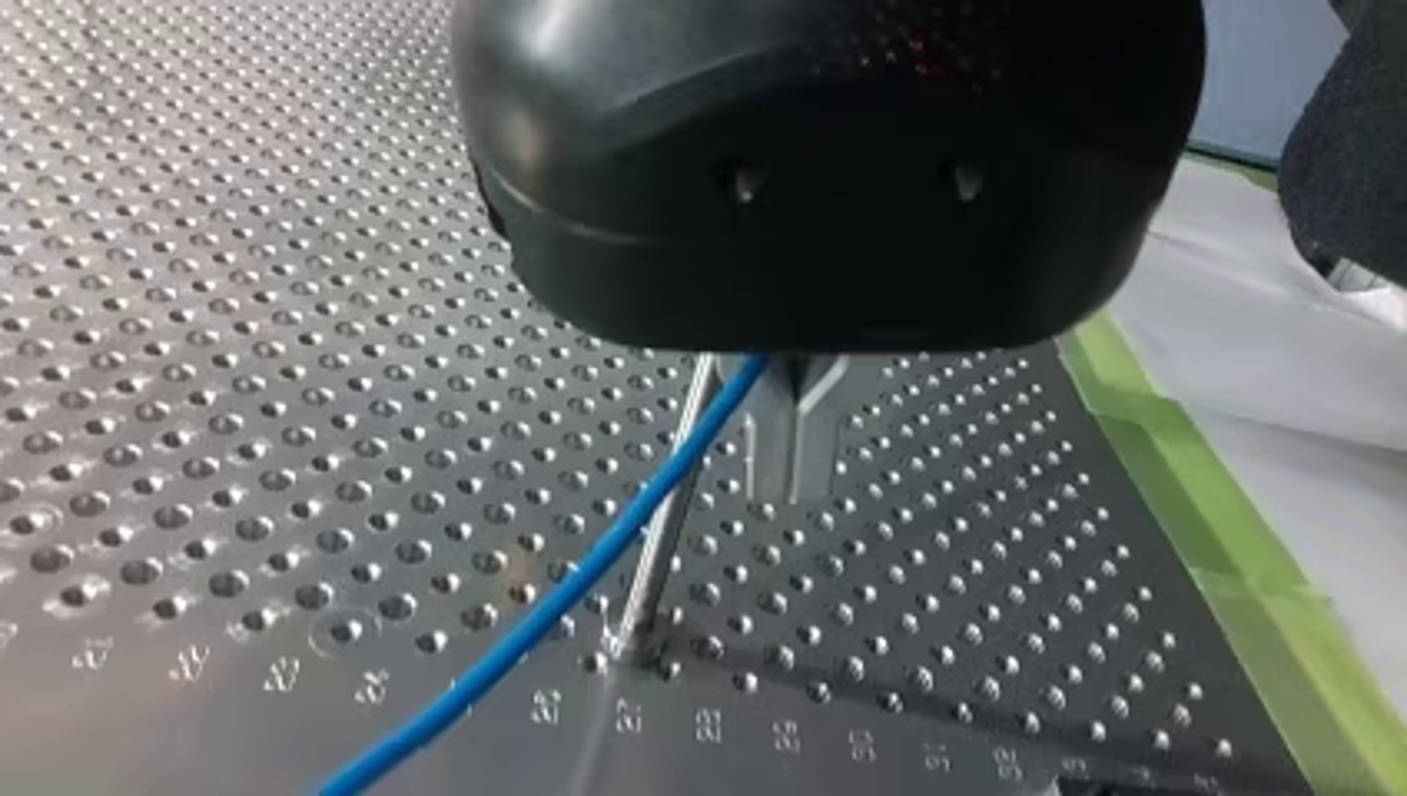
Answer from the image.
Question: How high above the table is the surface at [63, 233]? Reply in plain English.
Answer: Its height is 0.0 in.

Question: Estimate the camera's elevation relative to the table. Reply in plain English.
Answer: The camera is at 7.8 in.

